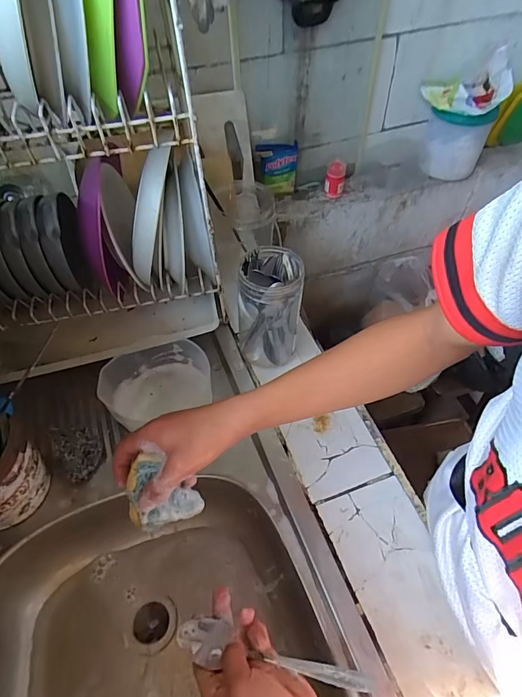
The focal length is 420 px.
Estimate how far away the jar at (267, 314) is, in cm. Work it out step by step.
Edge pixels: (270, 246), (270, 367)
True span across the line of sight ≈ 17.4 cm
Span in the image = 367 − 246 = 121 px
Distance from the camera = focal length × true span ÷ span in the image = 420 × 17.4 ÷ 121 = 60.4 cm
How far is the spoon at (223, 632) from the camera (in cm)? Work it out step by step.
Edge pixels: (179, 646), (360, 674)
True span across the line of sight ≈ 16.5 cm
Span in the image = √((360 − 179)² + (674 − 646)²) = 183 px
Distance from the camera = focal length × true span ÷ span in the image = 420 × 16.5 ÷ 183 = 37.9 cm
